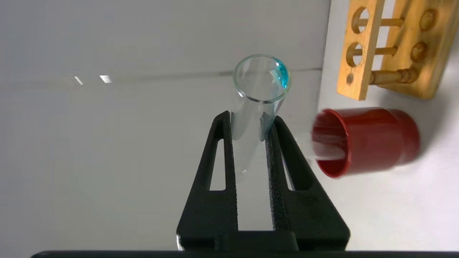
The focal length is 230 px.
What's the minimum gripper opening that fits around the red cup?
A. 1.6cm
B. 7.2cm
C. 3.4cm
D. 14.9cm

B

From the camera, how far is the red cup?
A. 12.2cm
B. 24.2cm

B

